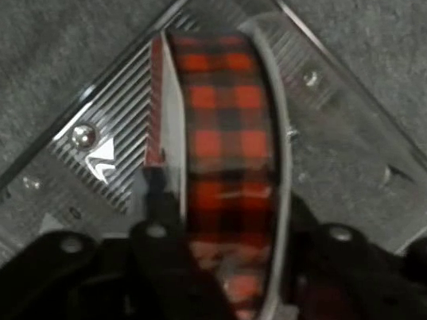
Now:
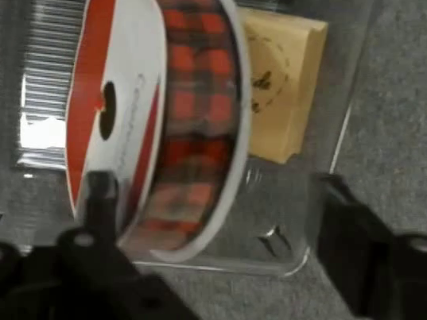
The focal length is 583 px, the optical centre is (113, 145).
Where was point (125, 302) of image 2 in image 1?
on the gripper
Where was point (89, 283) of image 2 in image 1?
on the gripper
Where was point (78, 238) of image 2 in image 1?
on the gripper
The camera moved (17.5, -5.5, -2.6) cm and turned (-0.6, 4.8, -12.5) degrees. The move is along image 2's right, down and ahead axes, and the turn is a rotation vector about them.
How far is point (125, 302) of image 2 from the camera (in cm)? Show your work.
Match in image 1: it moves with the camera, so can't triangulate
Depth by eye ≈ 9.4 cm
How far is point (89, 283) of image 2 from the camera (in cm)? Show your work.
Match in image 1: it moves with the camera, so can't triangulate
Depth by eye ≈ 10.5 cm
